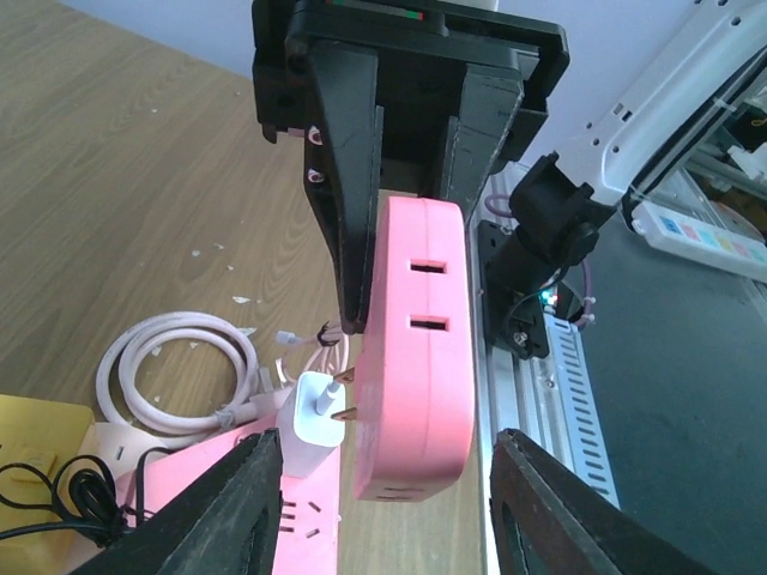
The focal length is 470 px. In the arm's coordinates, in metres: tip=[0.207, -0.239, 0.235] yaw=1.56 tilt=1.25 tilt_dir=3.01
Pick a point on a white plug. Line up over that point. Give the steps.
White plug: at (309, 436)
Spot straight below the gripper: (385, 461)
Error right in the picture ≈ 0.007 m (as if seen from straight overhead; perspective puts the point's pixel left of the landing spot)
Error up in the picture ≈ 0.070 m
Picture right, in the arm's axes = (cos(yaw), sin(yaw)) = (cos(1.56), sin(1.56)) = (0.011, 1.000)
Picture up, in the arm's axes = (-sin(yaw), cos(yaw)) = (-1.000, 0.011)
Move = error right × picture right + error up × picture up = 0.007 × (0.011, 1.000) + 0.070 × (-1.000, 0.011) = (-0.070, 0.008) m
Goal = tip + move = (0.207, -0.239) + (-0.070, 0.008) = (0.137, -0.231) m
Length of the move = √((-0.070)² + 0.008²) = 0.070 m
Lined up before the move (within 0.02 m)? 0.070 ≥ 0.02, so no
